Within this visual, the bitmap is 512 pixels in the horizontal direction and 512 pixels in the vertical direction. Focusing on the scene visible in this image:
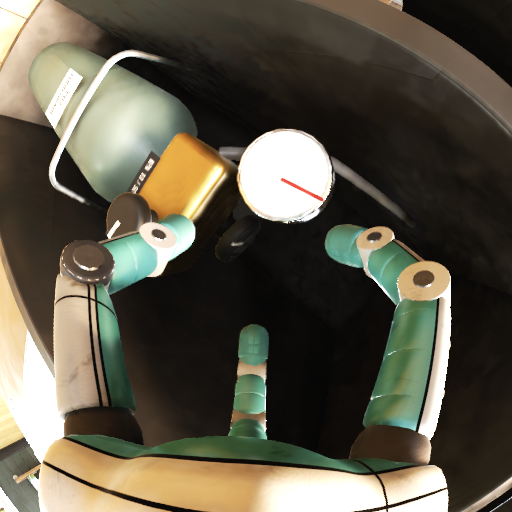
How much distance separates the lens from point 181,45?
23.4cm

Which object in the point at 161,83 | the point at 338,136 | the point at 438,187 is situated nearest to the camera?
the point at 438,187

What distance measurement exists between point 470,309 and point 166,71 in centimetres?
76.5

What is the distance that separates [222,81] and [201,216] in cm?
25.8

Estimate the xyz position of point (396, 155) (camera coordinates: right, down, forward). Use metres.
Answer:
(0.098, -0.070, 0.155)

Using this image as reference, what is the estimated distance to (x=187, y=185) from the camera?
0.154m

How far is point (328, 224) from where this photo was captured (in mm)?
621

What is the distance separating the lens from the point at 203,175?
15.0 centimetres

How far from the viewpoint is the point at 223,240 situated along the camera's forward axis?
0.670ft

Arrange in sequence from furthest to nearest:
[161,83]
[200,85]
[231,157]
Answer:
[161,83], [200,85], [231,157]

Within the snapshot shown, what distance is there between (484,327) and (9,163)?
1.990 ft

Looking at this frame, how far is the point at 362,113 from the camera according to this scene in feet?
0.455

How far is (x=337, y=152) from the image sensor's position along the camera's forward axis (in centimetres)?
26.7

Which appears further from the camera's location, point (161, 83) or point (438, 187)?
point (161, 83)

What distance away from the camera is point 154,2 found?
5.29 inches

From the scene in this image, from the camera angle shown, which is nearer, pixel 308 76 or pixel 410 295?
pixel 410 295

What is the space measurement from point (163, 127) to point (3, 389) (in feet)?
2.603

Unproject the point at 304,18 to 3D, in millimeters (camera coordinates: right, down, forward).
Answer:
(22, -107, 82)

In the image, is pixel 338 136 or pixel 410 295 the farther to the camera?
pixel 338 136

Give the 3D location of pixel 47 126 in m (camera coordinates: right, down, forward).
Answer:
(-0.496, -0.308, 0.426)

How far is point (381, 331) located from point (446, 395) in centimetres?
24.2

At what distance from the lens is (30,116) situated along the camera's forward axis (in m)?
0.370

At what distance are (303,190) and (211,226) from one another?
84mm
